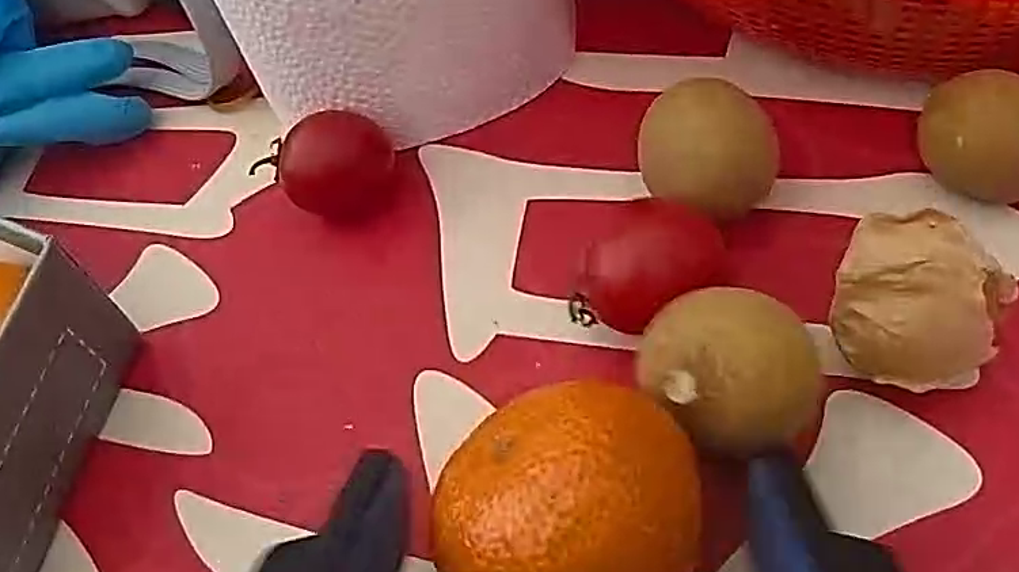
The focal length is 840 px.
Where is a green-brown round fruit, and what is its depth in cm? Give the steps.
Location: (732, 368)
Edges: (672, 301), (807, 443)
Span in the image = √((807 − 672)² + (443 − 301)²) = 196 px
Physical span ≈ 2.9 cm
Distance from the camera = focal length × physical span / span in the image = 840 × 2.9 / 196 = 12.4 cm
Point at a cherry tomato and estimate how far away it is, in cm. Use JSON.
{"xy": [650, 260], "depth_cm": 13.2}
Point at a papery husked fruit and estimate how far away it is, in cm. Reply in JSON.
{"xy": [917, 297], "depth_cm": 11.5}
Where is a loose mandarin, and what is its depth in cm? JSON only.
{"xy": [569, 514], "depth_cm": 9.7}
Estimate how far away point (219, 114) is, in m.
0.196
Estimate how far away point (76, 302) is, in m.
0.137
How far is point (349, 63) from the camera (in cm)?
15.8
